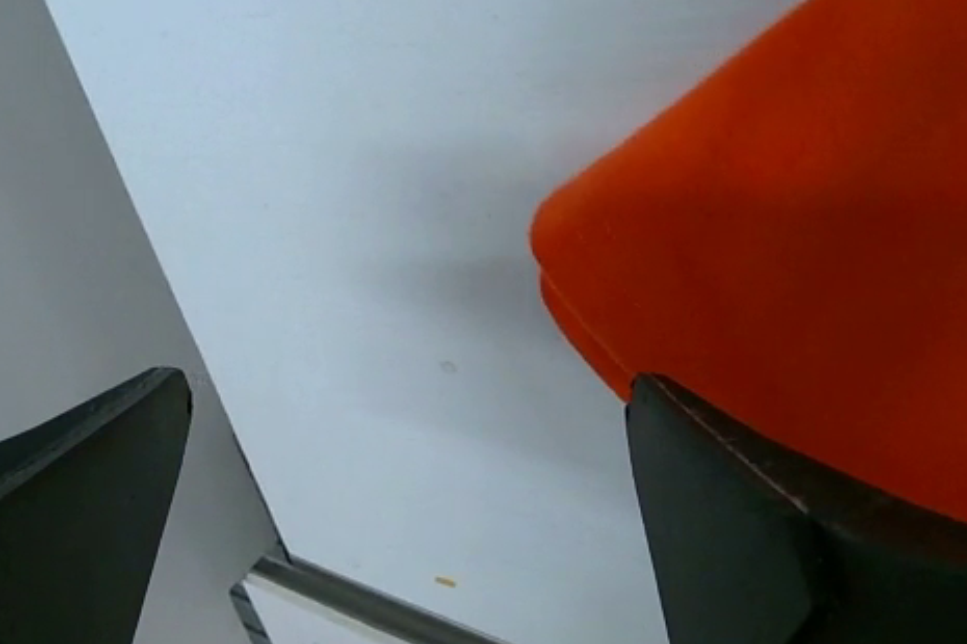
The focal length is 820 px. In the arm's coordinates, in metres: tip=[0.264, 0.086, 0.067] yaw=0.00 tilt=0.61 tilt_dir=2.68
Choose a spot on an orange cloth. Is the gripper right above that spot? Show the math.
Orange cloth: at (866, 269)
Where the gripper would land: (529, 262)
Offset right in the picture ~ 0.065 m
Offset up in the picture ~ 0.020 m
Picture right, in the arm's axes = (cos(yaw), sin(yaw)) = (cos(0.00), sin(0.00)) = (1.000, 0.000)
Picture up, in the arm's axes = (-sin(yaw), cos(yaw)) = (0.000, 1.000)
Move = offset right * picture right + offset up * picture up = 0.065 * (1.000, 0.000) + 0.020 * (0.000, 1.000) = (0.065, 0.020) m
Goal = tip + move = (0.264, 0.086) + (0.065, 0.020) = (0.329, 0.106) m
Distance to move = sqrt(0.065**2 + 0.020**2) = 0.068 m
Lined up (within 0.02 m)? 0.068 >= 0.02, so no
